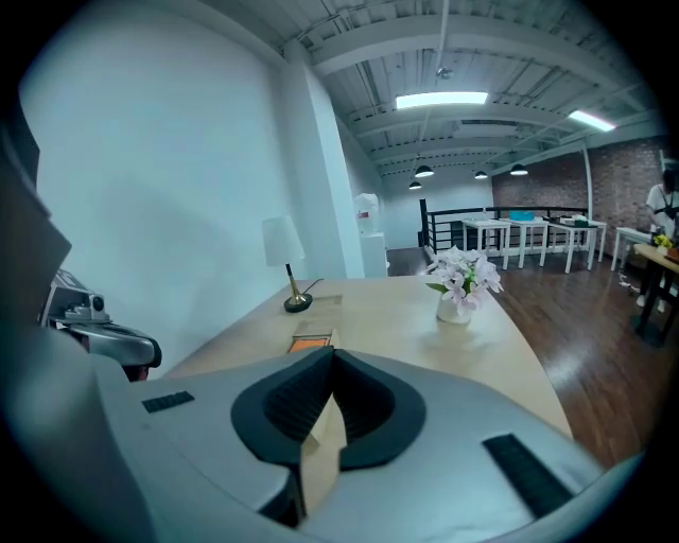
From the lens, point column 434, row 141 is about 10.1 ft away.
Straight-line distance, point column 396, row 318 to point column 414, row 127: 13.6 ft.
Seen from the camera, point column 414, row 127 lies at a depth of 8.5 ft.
